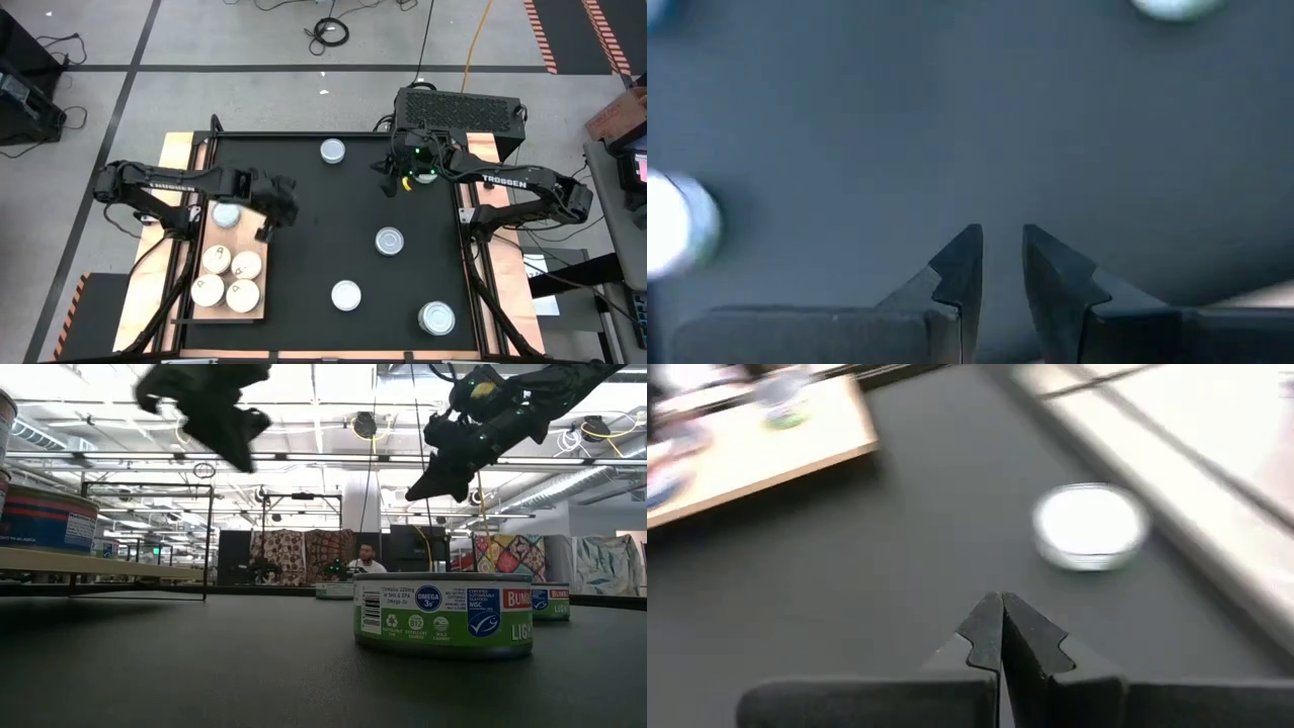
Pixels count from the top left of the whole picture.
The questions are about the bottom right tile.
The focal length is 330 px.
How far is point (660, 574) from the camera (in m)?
0.36
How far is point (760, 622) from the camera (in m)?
0.31
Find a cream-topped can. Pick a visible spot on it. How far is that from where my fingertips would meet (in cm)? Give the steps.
Where the fingertips would meet: at (1004, 603), depth ≈ 10.9 cm
Cream-topped can: at (1091, 527), depth ≈ 29.3 cm
Ahead = object depth - fingertip depth = 29.3 - 10.9 = 18.4 cm
Right of the fingertips ≈ 9.6 cm
Down from the fingertips ≈ -3.7 cm
Straight-line distance = sqrt(ahead^2 + right^2 + down^2) = sqrt(18.4^2 + 9.6^2 + (-3.7)^2) = 21.1 cm
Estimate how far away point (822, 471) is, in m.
0.44
